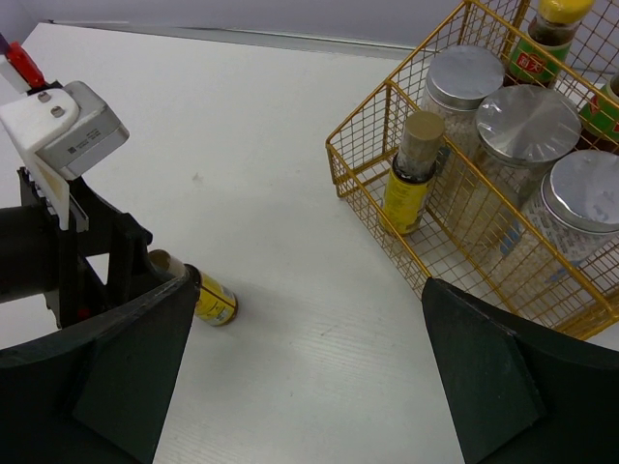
30 millimeters wide hole, the silver lid seen at (465, 72) pass or not
[1] Yes
[2] No
[2] No
